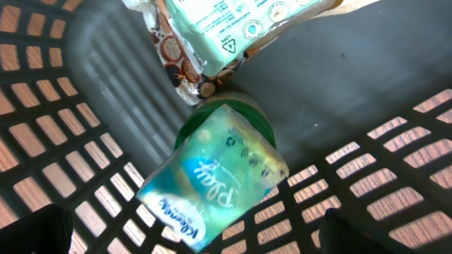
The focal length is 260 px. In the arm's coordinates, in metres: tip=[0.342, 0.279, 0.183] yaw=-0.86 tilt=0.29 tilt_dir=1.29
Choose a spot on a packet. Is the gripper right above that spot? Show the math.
Packet: pixel (221, 171)
Spot straight below the gripper: (205, 170)
Offset right in the picture ≈ 0.008 m
Offset up in the picture ≈ 0.000 m
Picture right, in the arm's axes = (cos(yaw), sin(yaw)) = (cos(-0.86), sin(-0.86)) = (0.652, -0.758)
Picture up, in the arm's axes = (-sin(yaw), cos(yaw)) = (0.758, 0.652)
Move = offset right * picture right + offset up * picture up = 0.008 * (0.652, -0.758) + 0.000 * (0.758, 0.652) = (0.005, -0.006) m
New position = tip + move = (0.342, 0.279) + (0.005, -0.006) = (0.347, 0.273) m
Distance to move = sqrt(0.005^2 + (-0.006)^2) = 0.008 m
Lined up (within 0.02 m)? 0.008 < 0.02, so yes
